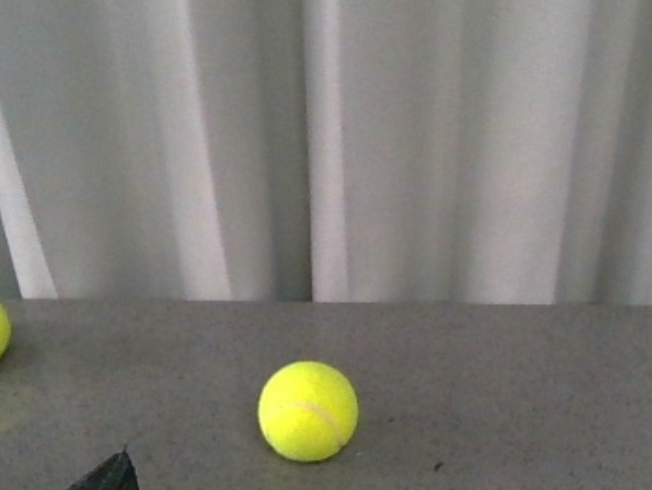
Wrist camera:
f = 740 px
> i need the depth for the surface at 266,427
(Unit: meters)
0.489
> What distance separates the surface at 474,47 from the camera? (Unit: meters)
0.626
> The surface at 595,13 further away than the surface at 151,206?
No.
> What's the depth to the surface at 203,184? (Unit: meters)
0.667
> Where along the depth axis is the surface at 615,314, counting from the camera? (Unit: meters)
0.682
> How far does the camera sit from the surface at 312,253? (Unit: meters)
0.713
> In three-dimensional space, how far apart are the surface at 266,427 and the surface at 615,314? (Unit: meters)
0.373
